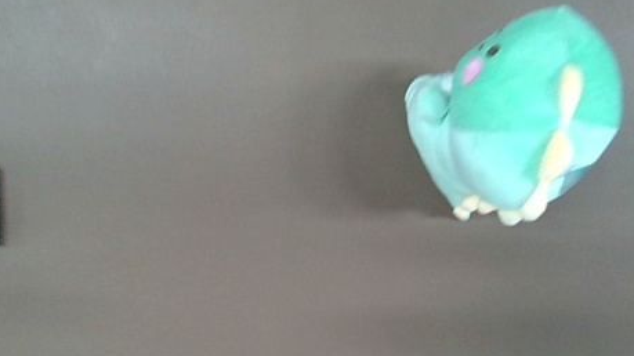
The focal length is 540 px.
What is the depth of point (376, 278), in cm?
53.1
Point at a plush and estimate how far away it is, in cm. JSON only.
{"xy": [513, 126], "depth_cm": 32.7}
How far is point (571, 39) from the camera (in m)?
0.31
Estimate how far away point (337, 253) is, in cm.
52.6
